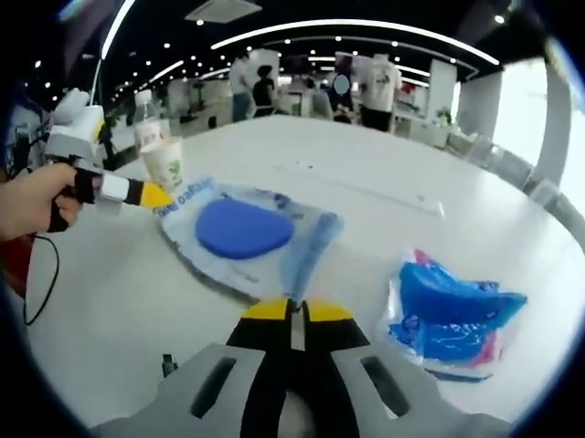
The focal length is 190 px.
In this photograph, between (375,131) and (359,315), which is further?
(375,131)

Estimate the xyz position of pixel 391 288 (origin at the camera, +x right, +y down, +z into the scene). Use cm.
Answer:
(5.9, 4.6, 10.3)

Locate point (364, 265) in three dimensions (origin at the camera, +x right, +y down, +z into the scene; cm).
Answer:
(6.1, 4.5, 16.4)

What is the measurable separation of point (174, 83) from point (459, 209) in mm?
5780

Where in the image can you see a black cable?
(57, 270)

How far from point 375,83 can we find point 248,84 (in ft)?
6.844

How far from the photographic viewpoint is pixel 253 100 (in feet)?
7.830

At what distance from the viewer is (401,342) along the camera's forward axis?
87mm

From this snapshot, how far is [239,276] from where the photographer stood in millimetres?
144

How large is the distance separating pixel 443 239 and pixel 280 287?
0.204 meters

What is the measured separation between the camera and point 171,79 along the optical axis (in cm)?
329.1

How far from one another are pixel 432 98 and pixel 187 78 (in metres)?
6.225

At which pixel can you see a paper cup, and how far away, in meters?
(165, 166), 0.223 meters

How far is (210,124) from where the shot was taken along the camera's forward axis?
4.256 m

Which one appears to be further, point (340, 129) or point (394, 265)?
point (340, 129)

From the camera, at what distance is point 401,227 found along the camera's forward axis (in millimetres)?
208

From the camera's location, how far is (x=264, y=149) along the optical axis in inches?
16.76

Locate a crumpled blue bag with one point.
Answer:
(452,315)

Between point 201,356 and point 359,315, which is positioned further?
point 359,315

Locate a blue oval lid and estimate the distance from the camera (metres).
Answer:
(242, 228), 0.178 metres

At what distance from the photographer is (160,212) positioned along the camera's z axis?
7.34 inches
